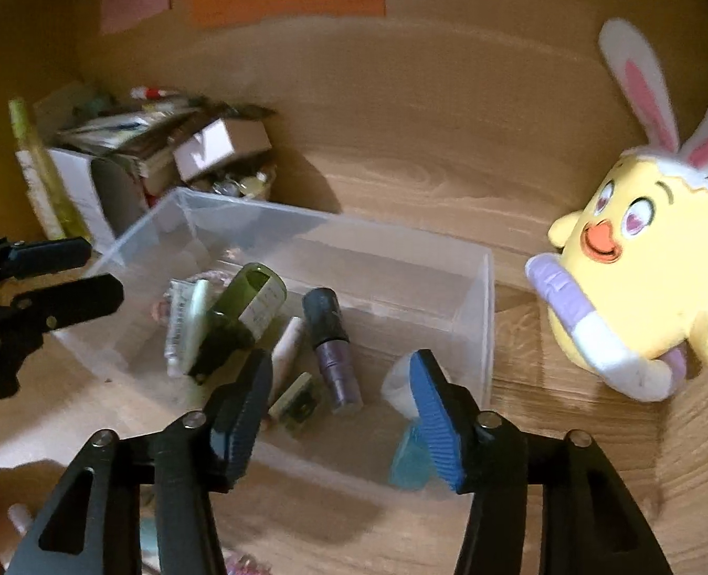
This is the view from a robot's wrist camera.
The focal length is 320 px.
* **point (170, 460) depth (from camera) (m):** 0.05
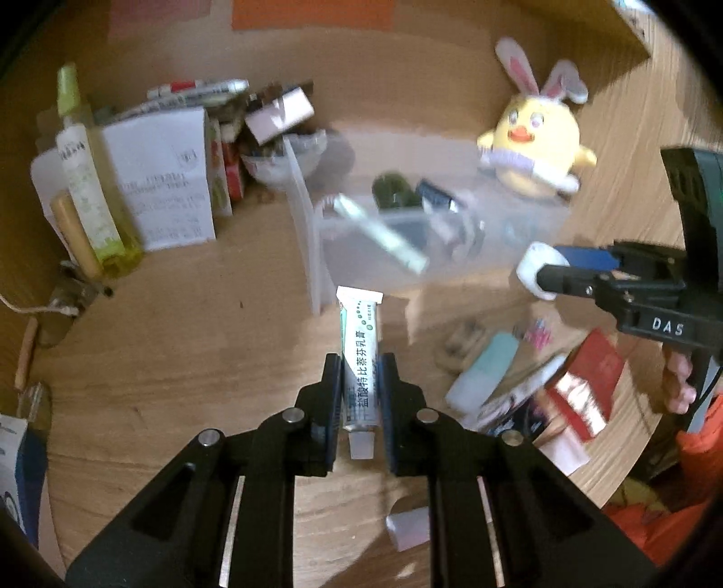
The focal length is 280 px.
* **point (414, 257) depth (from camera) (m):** 0.19
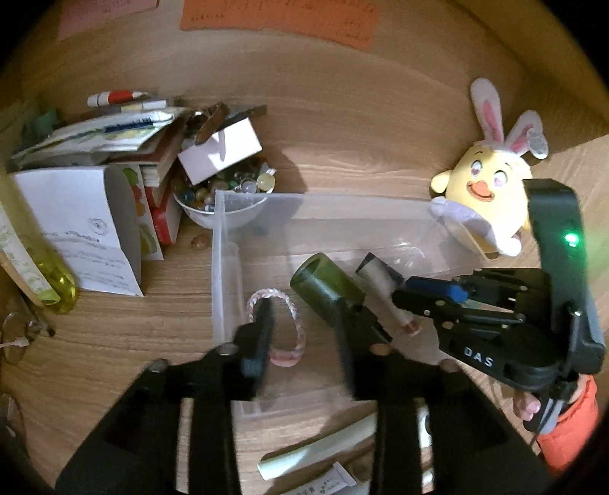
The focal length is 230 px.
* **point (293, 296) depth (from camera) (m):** 0.21
